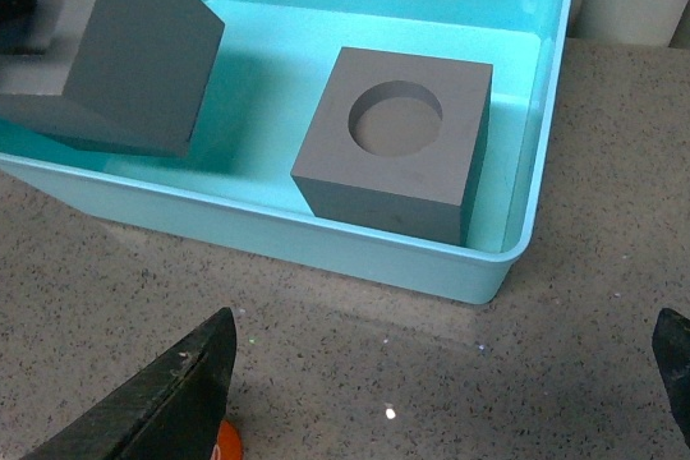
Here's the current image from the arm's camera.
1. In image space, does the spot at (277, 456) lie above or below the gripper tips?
below
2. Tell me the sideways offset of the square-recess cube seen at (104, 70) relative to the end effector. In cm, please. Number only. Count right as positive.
-15.6
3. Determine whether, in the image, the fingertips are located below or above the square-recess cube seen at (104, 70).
below
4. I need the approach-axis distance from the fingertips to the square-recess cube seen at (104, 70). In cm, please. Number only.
18.2
